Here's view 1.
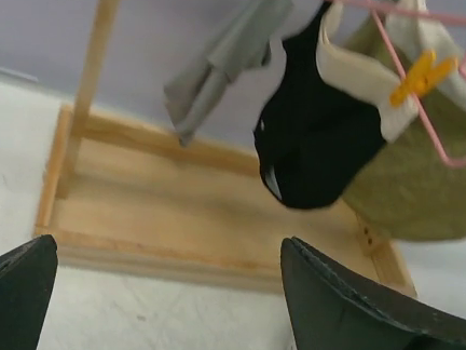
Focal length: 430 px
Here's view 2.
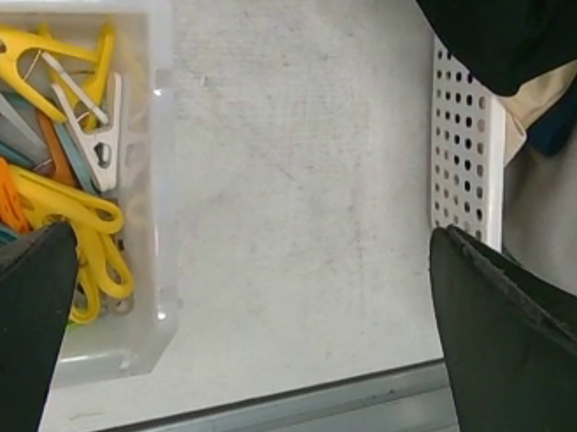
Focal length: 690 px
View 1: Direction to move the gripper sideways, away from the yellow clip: left.
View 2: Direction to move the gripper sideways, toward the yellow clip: left.
